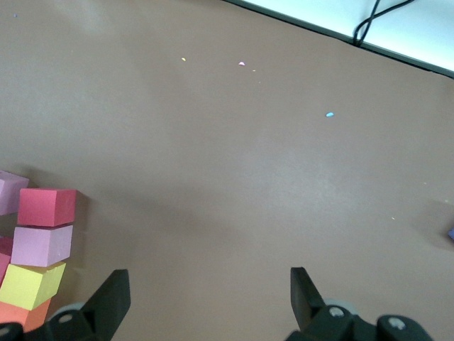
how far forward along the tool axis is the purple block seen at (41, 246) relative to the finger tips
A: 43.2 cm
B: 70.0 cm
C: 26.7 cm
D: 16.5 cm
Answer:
C
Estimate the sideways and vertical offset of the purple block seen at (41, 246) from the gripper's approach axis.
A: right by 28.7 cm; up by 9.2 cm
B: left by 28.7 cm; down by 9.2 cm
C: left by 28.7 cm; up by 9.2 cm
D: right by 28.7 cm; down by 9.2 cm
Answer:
B
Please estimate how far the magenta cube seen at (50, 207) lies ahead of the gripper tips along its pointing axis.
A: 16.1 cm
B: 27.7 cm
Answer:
B
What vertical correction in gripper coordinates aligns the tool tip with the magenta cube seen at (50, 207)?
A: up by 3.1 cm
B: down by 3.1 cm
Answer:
B
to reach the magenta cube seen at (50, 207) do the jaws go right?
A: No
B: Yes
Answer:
A
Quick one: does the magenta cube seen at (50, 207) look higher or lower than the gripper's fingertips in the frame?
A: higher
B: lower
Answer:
A
